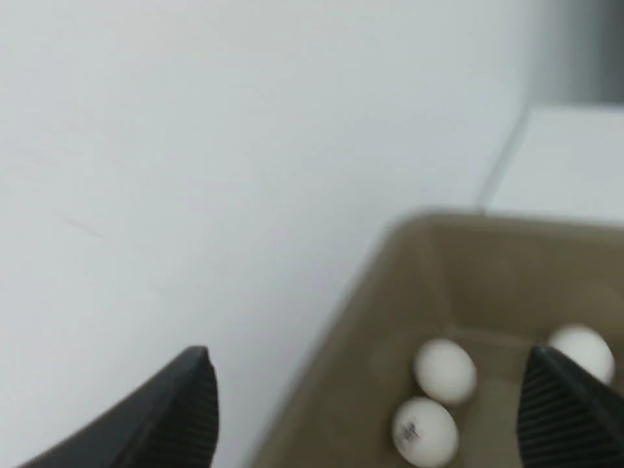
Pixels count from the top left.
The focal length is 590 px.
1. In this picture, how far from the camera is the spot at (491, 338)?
Its depth is about 429 mm.
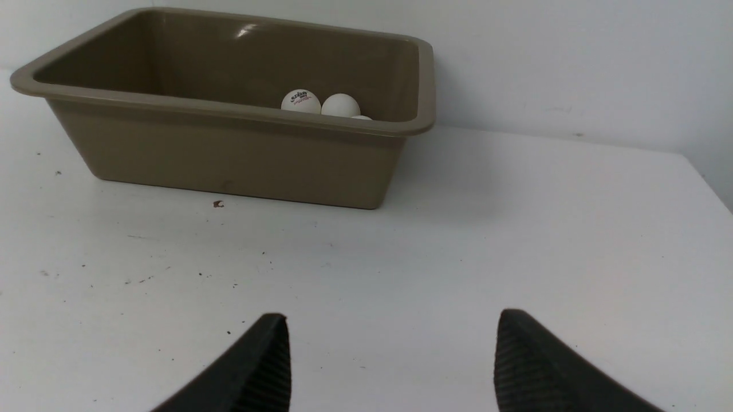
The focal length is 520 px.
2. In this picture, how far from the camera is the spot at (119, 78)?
Its depth is about 479 mm.
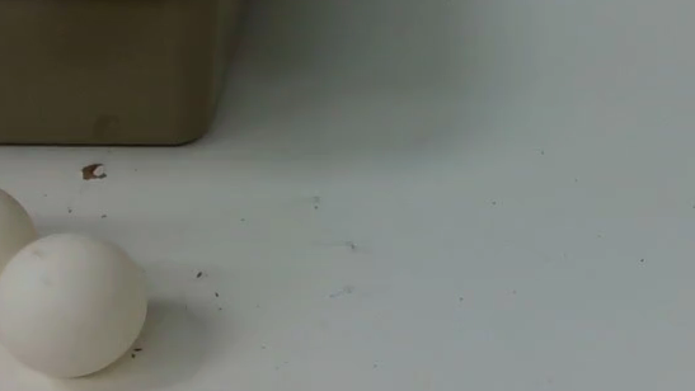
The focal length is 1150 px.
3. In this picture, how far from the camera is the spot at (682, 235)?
Its depth is about 391 mm.
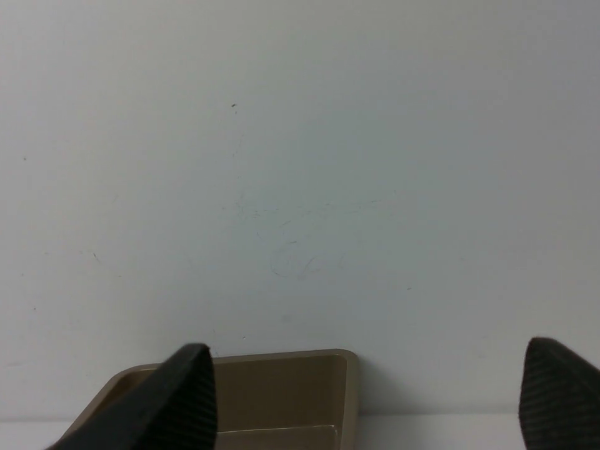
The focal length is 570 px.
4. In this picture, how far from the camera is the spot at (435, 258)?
Its depth is about 649 mm.
